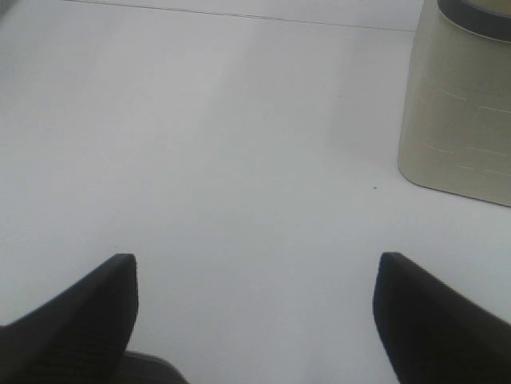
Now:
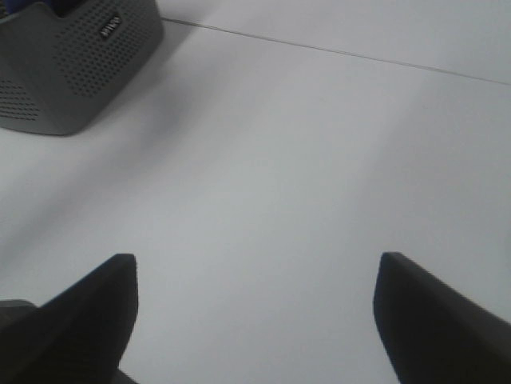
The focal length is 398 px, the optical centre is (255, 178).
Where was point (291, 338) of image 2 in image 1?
[162, 245]
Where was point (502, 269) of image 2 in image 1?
[322, 150]
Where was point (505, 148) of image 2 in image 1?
[310, 66]
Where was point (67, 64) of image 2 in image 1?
out of view
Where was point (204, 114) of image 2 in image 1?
[29, 77]
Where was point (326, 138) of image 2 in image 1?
[164, 79]
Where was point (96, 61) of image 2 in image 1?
out of view
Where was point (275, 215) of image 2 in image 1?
[127, 152]
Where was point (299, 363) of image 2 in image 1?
[173, 262]
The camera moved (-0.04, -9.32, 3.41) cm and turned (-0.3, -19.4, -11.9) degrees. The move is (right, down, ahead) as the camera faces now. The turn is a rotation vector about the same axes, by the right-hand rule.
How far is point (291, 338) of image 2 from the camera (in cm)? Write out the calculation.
In image 1: (162, 245)
Lens distortion: small
With the camera's turn undone = (162, 245) rotated by (0.3, 19.4, 11.9) degrees = (286, 235)
Parallax in y = 235 - 338 = -103 px
Pixels from centre = 235 - 178 = 57 px
Depth = (focal length * move down - pixels from centre * move ahead) / parallax = (398 * (-9.32) - 57 * 3.41) / (-103) = (-3709.36 - 194.37) / (-103) = -3903.73 / (-103) = 37.9 cm
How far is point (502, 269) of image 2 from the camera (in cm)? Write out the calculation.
In image 1: (322, 150)
Lens distortion: small
With the camera's turn undone = (322, 150) rotated by (0.3, 19.4, 11.9) degrees = (480, 176)
Parallax in y = 176 - 269 = -93 px
Pixels from centre = 176 - 178 = -2 px
Depth = (focal length * move down - pixels from centre * move ahead) / parallax = (398 * (-9.32) - (-2) * 3.41) / (-93) = (-3709.36 - (-6.82)) / (-93) = -3702.54 / (-93) = 39.8 cm
